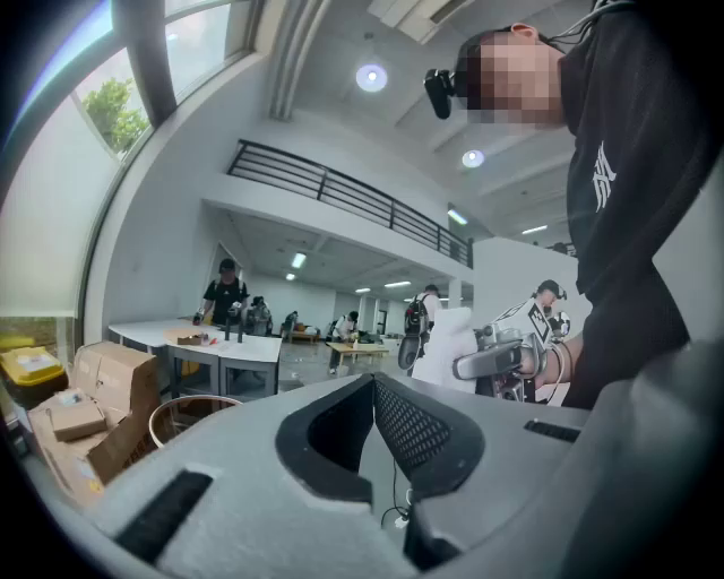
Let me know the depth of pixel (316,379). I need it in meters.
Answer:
3.14 m
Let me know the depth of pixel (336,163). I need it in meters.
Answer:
2.97 m
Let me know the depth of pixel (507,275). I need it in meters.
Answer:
3.76 m
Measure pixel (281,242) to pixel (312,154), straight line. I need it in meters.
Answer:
2.10 m
